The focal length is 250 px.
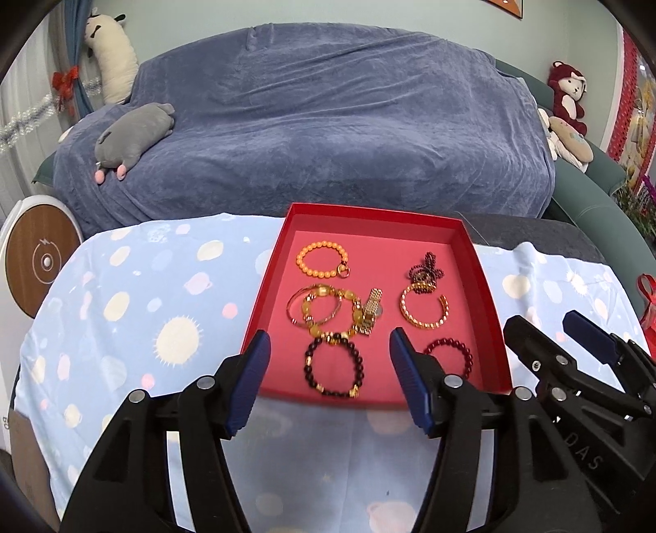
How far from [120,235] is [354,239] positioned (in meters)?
0.46

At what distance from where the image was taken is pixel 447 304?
271mm

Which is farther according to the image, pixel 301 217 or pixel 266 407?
pixel 301 217

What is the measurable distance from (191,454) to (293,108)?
1142 mm

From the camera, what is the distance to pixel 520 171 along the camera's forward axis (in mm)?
778

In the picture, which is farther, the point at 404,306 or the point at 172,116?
the point at 172,116

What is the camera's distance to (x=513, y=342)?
0.345ft

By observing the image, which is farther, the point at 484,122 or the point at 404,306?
the point at 484,122

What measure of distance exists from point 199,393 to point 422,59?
1.46m

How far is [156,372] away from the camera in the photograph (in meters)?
0.22

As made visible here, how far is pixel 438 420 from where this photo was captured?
0.06 metres

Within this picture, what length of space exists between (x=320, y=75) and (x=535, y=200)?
112.2cm

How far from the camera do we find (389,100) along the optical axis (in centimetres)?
89.6

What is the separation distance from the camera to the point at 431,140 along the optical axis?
0.81 metres

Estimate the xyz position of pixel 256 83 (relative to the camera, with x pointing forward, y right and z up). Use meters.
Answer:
(0.886, -0.327, 0.825)

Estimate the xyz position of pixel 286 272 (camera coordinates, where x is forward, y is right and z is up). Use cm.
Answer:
(31.5, -5.3, -0.8)

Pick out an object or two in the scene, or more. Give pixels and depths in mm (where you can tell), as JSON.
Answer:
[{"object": "red tray", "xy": [484, 283], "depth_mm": 248}, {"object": "grey plush", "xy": [131, 135], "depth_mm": 675}, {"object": "gold watch", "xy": [371, 312], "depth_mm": 269}, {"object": "blue-covered sofa", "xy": [328, 135], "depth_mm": 761}, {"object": "gold bangle", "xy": [424, 310]}, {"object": "light blue cloth", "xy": [135, 328], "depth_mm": 251}]

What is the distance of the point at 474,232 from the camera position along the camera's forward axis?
1.252ft
